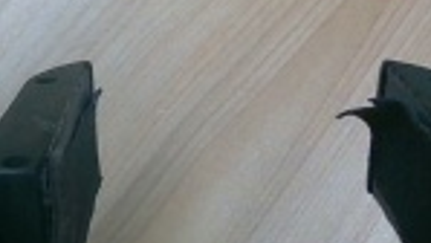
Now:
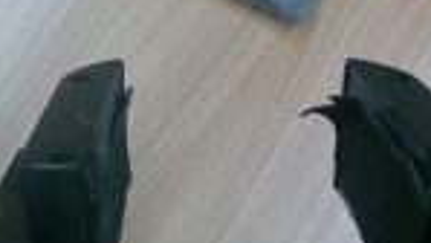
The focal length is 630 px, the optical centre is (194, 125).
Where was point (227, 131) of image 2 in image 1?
[305, 73]
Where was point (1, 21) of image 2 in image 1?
out of view
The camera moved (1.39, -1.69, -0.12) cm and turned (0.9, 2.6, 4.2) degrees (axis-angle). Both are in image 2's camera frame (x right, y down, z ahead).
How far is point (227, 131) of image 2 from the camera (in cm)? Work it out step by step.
Match in image 1: (305, 73)
Lens distortion: small
Without the rotation = (305, 73) rotated by (-0.9, -2.6, -4.2) degrees = (272, 76)
Parallax in y = 76 − 131 = -55 px
Pixels from centre = 76 − 125 = -49 px
Depth = (focal length × move down − pixels from centre × move ahead) ÷ parallax = (630 × (-1.69) − (-49) × (-0.12)) ÷ (-55) = (-1064.7 − 5.88) ÷ (-55) = -1070.58 ÷ (-55) = 19.5 cm
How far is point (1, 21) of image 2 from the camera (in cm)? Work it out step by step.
Match in image 1: out of view, so can't triangulate
Depth by eye ≈ 19.4 cm
